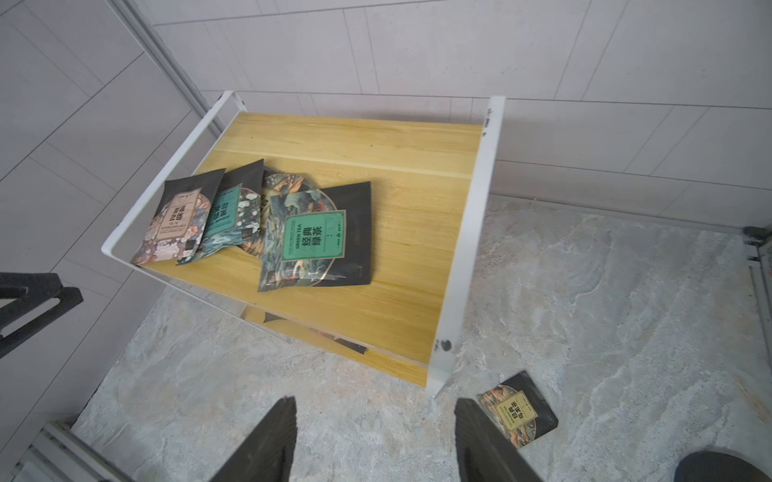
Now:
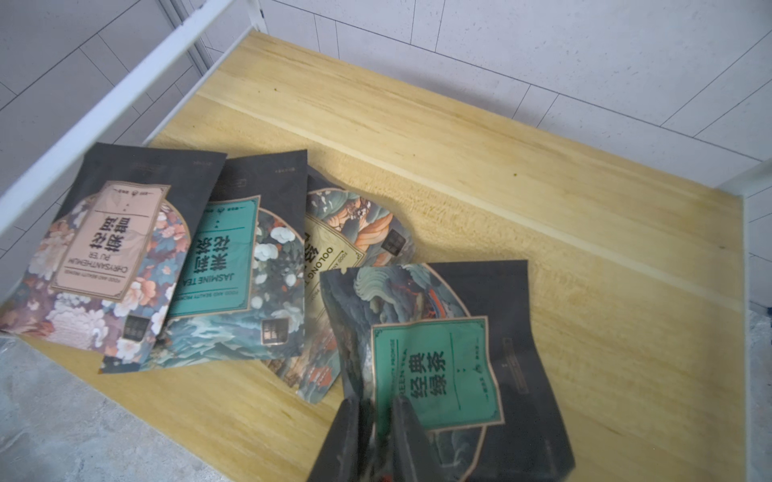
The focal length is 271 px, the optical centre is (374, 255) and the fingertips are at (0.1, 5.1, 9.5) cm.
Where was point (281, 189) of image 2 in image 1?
[251, 178]
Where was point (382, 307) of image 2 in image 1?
[292, 209]
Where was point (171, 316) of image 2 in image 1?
[204, 237]
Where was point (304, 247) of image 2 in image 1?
[261, 199]
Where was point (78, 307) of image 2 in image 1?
[166, 244]
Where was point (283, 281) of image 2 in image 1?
[251, 214]
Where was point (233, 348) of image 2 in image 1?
[229, 243]
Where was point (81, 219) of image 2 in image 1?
[165, 212]
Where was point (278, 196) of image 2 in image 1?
[250, 181]
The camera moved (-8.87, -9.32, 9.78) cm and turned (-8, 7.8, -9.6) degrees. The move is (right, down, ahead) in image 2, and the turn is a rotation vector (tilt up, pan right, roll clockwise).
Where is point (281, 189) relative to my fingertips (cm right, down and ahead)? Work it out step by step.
Same point in image 1: (251, 178)
Lens distortion: small
Without the rotation = (251, 178) rotated by (8, -7.8, 9.6) degrees = (215, 101)
Disparity in y = 101 - 189 = -88 px
Pixels from centre = 101 - 255 = -154 px
Depth = (focal length * move down - pixels from centre * move ahead) / disparity = (271 * (-9.32) - (-154) * 9.78) / (-88) = (-2525.72 - (-1506.12)) / (-88) = -1019.6 / (-88) = 11.6 cm
Right of the camera: about -4.0 cm
Down from the camera: about -2.6 cm
Offset = (right, down, depth) - fingertips = (-4.0, -2.6, 11.6) - (0.1, 5.1, 9.5) = (-4.1, -7.7, 2.1) cm
If I closed now, would that point be between the fingertips? no
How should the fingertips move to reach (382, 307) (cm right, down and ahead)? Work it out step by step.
Same point in image 1: (292, 209)
Lens distortion: small
Without the rotation = (292, 209) rotated by (8, -7.8, 9.6) degrees = (259, 148)
Disparity in y = 148 - 307 = -159 px
Pixels from centre = 148 - 255 = -107 px
Depth = (focal length * move down - pixels from centre * move ahead) / disparity = (271 * (-9.32) - (-107) * 9.78) / (-159) = (-2525.72 - (-1046.46)) / (-159) = -1479.26 / (-159) = 9.3 cm
Right of the camera = (x - centre x) * depth / focal length = (382 - 374) * 9.3 / 271 = 0.3 cm
Down from the camera = (y - centre y) * depth / focal length = (307 - 255) * 9.3 / 271 = 1.8 cm
Offset = (right, down, depth) - fingertips = (0.3, 1.8, 9.3) - (0.1, 5.1, 9.5) = (0.2, -3.3, -0.2) cm
If I closed now, would that point be between the fingertips? no
